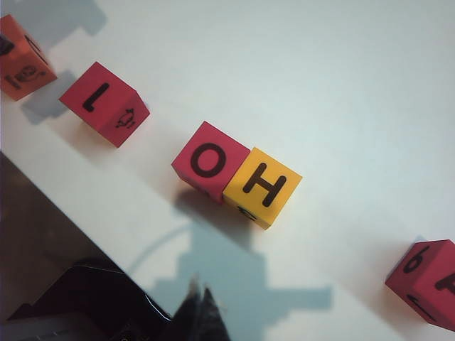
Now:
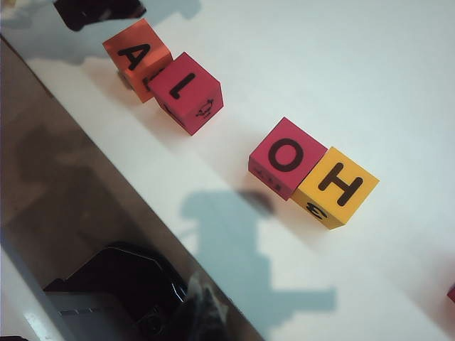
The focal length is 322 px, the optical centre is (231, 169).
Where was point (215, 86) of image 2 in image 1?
[132, 94]
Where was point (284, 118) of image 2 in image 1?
[204, 122]
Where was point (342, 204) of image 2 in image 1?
[267, 205]
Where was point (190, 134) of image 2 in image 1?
[117, 146]
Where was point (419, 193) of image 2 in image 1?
[349, 184]
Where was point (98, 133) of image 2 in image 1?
[18, 155]
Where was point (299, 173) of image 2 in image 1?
[223, 178]
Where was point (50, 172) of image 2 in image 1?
[7, 194]
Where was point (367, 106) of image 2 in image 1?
[295, 102]
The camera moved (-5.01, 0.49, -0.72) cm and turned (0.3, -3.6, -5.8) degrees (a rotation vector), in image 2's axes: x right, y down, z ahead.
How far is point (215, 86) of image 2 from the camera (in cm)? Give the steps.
In image 1: (132, 94)
Lens distortion: small
Without the rotation = (132, 94) rotated by (-0.3, 3.6, 5.8) degrees = (162, 89)
Disparity in x = 162 - 215 = -53 px
Pixels from centre = 162 - 231 = -69 px
Depth = (focal length · move right - pixels from centre · move ahead) / disparity = (322 · (-5.01) - (-69) · (-0.72)) / (-53) = (-1613.22 - 49.68) / (-53) = -1662.9 / (-53) = 31.4 cm
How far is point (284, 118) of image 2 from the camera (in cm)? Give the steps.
In image 1: (204, 122)
Lens distortion: small
Without the rotation = (204, 122) rotated by (-0.3, 3.6, 5.8) degrees = (229, 122)
Disparity in x = 229 - 284 = -55 px
Pixels from centre = 229 - 231 = -2 px
Depth = (focal length · move right - pixels from centre · move ahead) / disparity = (322 · (-5.01) - (-2) · (-0.72)) / (-55) = (-1613.22 - 1.44) / (-55) = -1614.66 / (-55) = 29.4 cm
